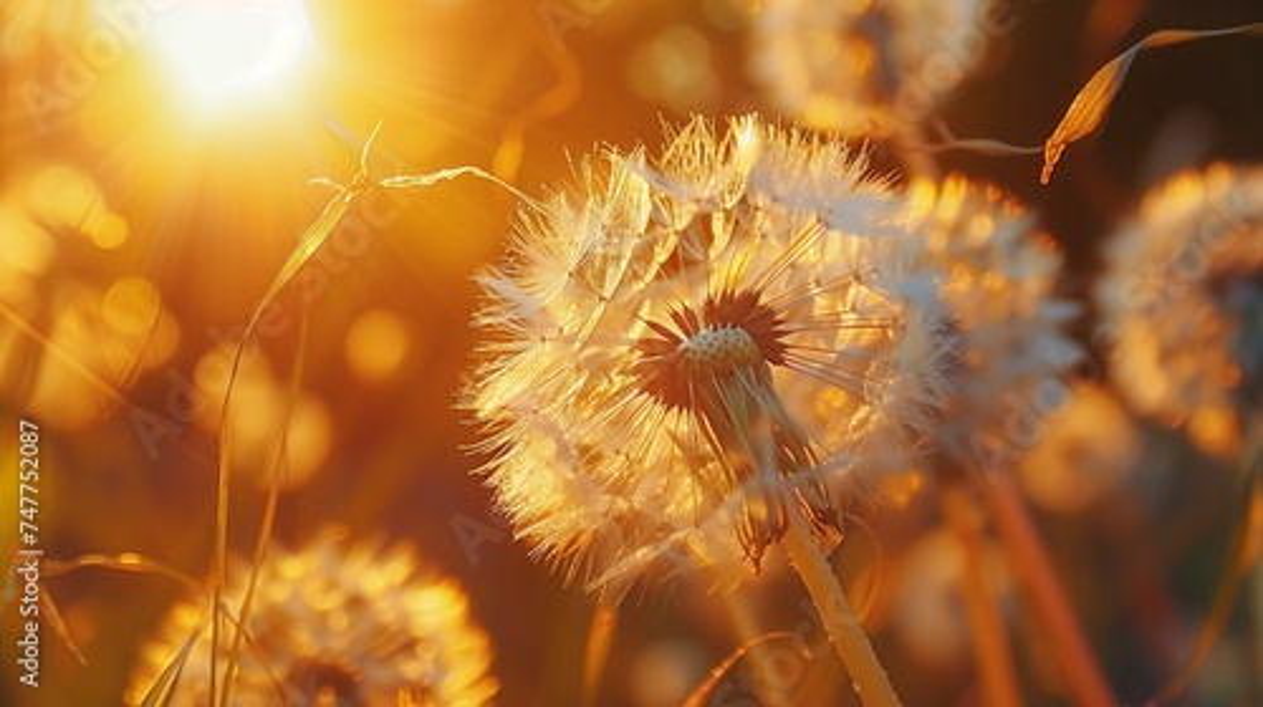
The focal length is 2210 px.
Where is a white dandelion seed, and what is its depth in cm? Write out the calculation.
Position in the image: (703, 354)
Edge pixels: (506, 511), (895, 198)
Size in pixels = sqrt((895 - 506)^2 + (511 - 198)^2) = 499 px
Actual size: about 4.5 cm
Depth = focal length * actual size / size in pixels = 2210 * 4.5 / 499 = 19.9 cm
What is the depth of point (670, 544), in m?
0.20
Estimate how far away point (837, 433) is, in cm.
20.1
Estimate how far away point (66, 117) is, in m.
0.25
